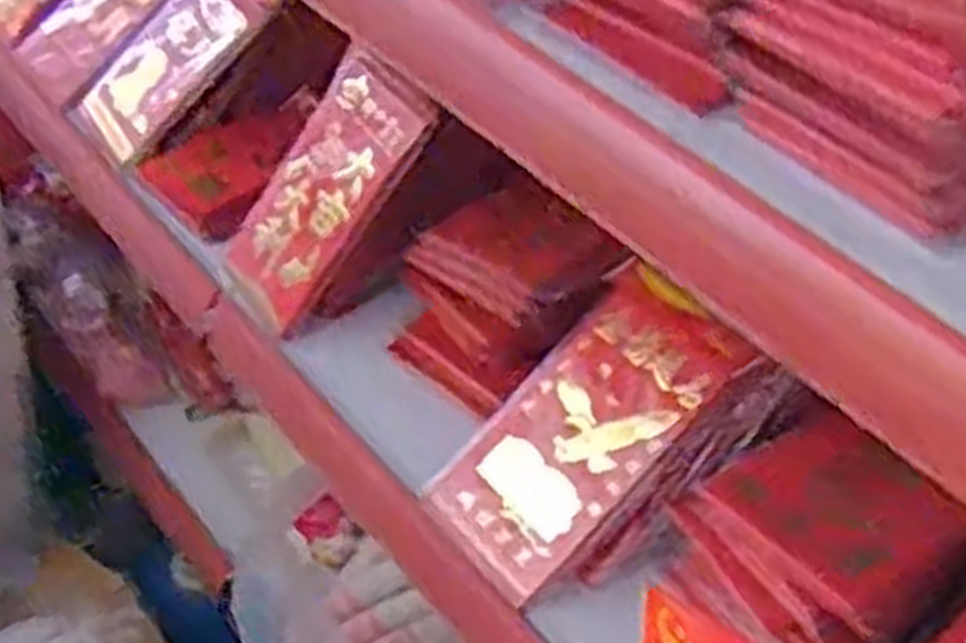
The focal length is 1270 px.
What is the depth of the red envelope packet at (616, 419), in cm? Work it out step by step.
Edges: (717, 324), (485, 574)
Real size ≈ 17.8 cm
Size in the image = √((717 − 485)² + (574 − 324)²) = 341 px
Distance from the camera = focal length × real size ÷ size in the image = 1270 × 17.8 ÷ 341 = 66.3 cm
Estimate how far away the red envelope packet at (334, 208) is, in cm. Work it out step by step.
Edges: (400, 76), (253, 310)
Real size ≈ 16.7 cm
Size in the image = √((400 − 253)² + (310 − 76)²) = 276 px
Distance from the camera = focal length × real size ÷ size in the image = 1270 × 16.7 ÷ 276 = 76.8 cm
